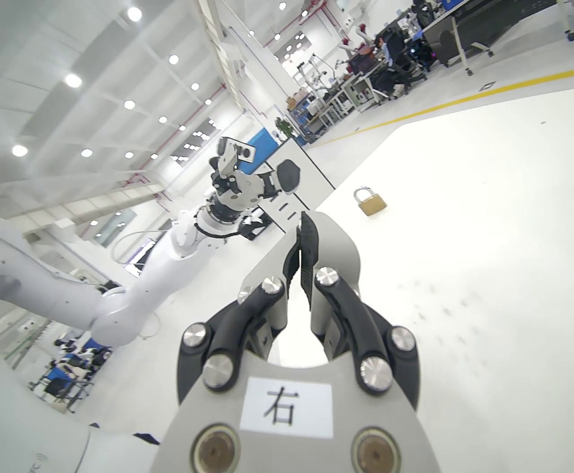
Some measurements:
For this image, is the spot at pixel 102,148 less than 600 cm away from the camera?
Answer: Yes
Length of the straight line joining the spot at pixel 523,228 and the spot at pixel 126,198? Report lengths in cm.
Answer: Around 673.8 cm
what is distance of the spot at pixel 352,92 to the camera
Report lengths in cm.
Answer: Around 505.0 cm
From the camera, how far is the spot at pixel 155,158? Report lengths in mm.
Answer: Around 5734 mm
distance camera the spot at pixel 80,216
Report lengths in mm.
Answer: Around 4145 mm
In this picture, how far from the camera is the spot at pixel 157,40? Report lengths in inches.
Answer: Around 131.5 in
